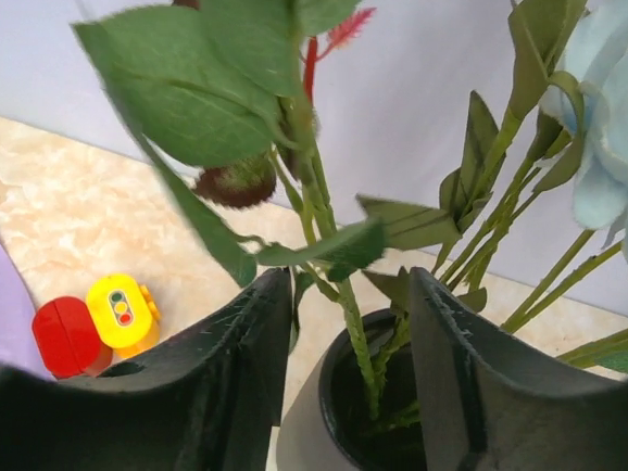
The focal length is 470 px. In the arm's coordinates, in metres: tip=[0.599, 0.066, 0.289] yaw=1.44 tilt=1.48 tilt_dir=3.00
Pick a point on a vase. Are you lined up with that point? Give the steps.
Vase: at (326, 441)
Where the gripper would land if lowered straight down: (347, 278)
Error right in the image ≈ 0.002 m
Error up in the image ≈ -0.038 m
Image right, in the arm's axes = (cos(yaw), sin(yaw)) = (cos(1.44), sin(1.44)) = (0.130, 0.991)
Image up, in the arm's axes = (-sin(yaw), cos(yaw)) = (-0.991, 0.130)
Move = error right · image right + error up · image up = 0.002 · (0.130, 0.991) + (-0.038) · (-0.991, 0.130) = (0.038, -0.003) m
Target = tip + move = (0.599, 0.066) + (0.038, -0.003) = (0.637, 0.063) m
Distance to move = √(0.038² + (-0.003)²) = 0.038 m
Lined up (within 0.02 m)? 0.038 ≥ 0.02, so no
